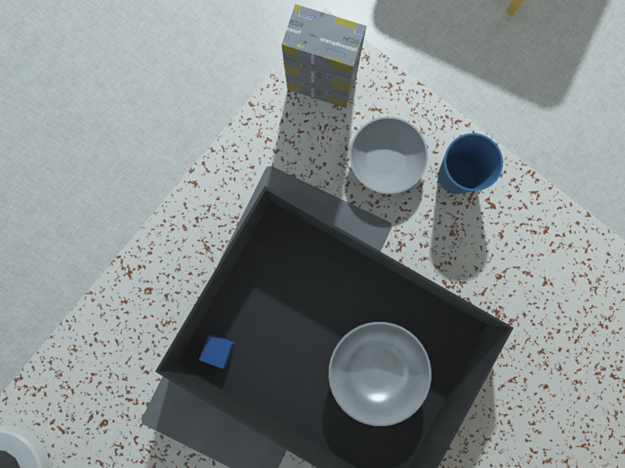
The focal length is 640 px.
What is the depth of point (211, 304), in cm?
100.0
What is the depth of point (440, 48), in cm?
170.3
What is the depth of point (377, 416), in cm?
94.6
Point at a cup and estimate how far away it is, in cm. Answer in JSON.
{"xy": [470, 164], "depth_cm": 101.4}
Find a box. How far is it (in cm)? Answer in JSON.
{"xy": [322, 54], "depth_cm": 84.6}
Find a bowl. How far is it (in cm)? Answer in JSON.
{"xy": [380, 374], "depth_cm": 98.6}
